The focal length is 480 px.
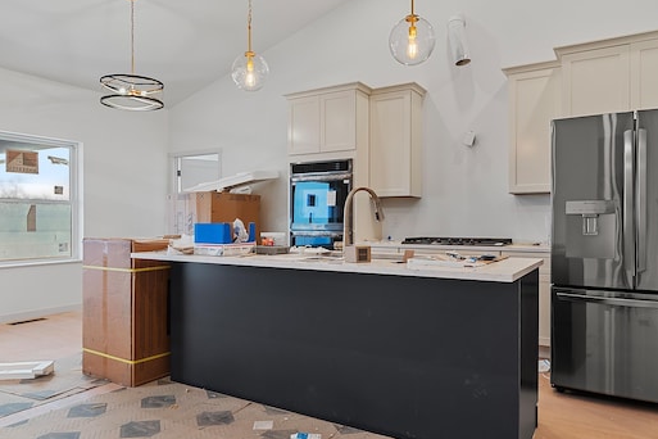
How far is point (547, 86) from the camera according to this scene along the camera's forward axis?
13.9 feet

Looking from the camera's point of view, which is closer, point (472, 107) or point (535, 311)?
point (535, 311)

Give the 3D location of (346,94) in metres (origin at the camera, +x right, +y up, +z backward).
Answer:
(0.18, 1.27, -4.91)

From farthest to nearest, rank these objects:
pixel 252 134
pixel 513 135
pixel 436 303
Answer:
pixel 252 134 > pixel 513 135 > pixel 436 303

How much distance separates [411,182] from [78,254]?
420 cm

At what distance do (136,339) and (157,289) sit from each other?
14.1 inches

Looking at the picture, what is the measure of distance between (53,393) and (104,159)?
379 centimetres

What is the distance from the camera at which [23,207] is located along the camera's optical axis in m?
5.60

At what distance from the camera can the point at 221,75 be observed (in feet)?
21.2

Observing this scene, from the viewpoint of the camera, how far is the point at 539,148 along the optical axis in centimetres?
428

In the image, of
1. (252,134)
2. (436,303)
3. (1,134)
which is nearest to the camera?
(436,303)

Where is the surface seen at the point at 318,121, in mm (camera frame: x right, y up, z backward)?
(-108, 1040, -5137)

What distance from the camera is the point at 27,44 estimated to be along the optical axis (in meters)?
4.88

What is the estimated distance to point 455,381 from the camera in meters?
2.30

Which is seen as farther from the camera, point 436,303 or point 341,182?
point 341,182

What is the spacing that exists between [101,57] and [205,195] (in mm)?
1884

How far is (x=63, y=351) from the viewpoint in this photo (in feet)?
13.7

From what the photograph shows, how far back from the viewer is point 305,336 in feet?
9.01

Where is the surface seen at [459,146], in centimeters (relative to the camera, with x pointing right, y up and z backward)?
(132, 73, -490)

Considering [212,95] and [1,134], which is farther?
[212,95]

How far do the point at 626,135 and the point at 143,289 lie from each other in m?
3.29

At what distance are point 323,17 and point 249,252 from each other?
146 inches

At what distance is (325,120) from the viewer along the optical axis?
5090mm
